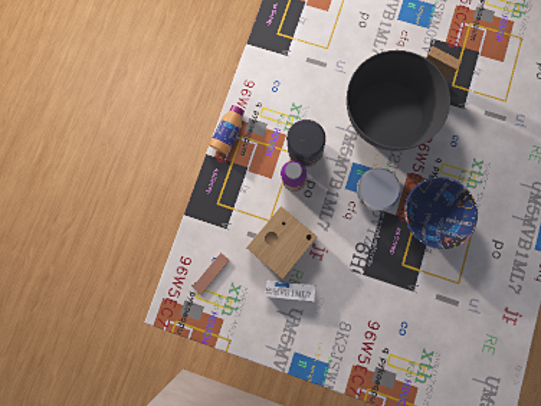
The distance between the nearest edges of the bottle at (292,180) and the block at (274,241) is 1.6 inches.
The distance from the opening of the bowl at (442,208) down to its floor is 2.8 inches.
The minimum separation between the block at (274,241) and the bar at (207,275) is 1.8 inches.
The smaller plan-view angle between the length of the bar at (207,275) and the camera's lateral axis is 50 degrees.
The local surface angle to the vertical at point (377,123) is 90 degrees.
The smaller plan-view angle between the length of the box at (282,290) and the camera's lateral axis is 6 degrees.
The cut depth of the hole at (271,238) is 0.3 inches.
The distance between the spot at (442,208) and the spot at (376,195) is 5.7 inches.
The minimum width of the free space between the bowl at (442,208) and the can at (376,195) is 0.8 inches.
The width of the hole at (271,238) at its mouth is 1.0 inches.
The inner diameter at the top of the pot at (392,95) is 7.5 inches.
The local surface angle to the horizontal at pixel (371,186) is 0 degrees.
